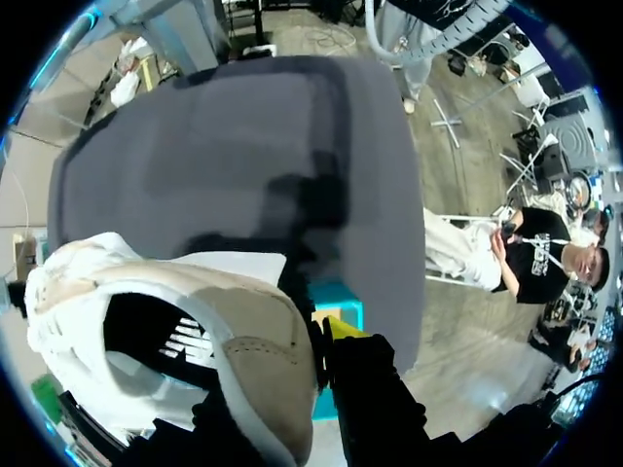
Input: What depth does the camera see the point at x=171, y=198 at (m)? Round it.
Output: It's roughly 0.42 metres from the lens.
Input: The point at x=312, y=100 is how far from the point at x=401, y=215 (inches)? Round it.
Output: I'd say 15 inches.
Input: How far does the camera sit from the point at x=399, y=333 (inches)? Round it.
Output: It's about 19 inches away.
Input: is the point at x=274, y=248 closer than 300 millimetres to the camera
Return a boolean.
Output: False
